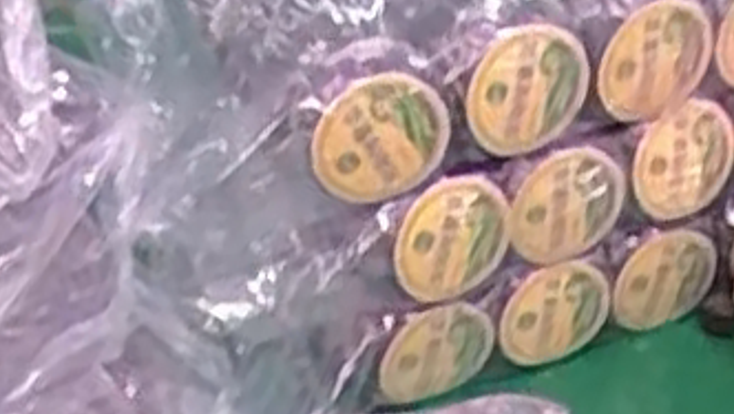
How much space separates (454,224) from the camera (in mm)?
1583

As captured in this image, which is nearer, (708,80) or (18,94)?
(18,94)

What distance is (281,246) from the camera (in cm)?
167.5

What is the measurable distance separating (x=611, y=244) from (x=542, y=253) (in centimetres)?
9.6

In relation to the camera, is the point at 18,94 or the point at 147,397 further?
the point at 147,397

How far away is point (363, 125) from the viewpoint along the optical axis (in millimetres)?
1502

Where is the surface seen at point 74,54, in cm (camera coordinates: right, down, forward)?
(-31.5, -16.5, 159.4)

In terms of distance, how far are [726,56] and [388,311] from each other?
19.21 inches

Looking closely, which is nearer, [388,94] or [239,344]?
[388,94]

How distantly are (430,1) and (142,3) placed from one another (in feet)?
1.05

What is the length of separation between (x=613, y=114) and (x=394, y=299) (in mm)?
325

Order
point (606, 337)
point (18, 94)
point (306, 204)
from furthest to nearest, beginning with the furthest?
point (606, 337), point (306, 204), point (18, 94)

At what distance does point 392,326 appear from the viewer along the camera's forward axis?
1.67 m

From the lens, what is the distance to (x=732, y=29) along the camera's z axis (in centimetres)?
162.7

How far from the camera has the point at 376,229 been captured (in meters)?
1.60

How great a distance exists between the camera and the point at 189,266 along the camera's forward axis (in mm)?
1670

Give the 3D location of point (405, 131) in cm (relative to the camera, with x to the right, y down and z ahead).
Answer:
(4.1, -7.9, 151.6)

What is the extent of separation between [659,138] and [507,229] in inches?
8.43

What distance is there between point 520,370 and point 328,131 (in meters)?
0.44

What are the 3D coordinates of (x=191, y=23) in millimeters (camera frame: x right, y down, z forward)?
(-212, -223, 1781)

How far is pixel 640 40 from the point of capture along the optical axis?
1.57 metres

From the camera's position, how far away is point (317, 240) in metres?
1.65

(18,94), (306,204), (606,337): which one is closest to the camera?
(18,94)
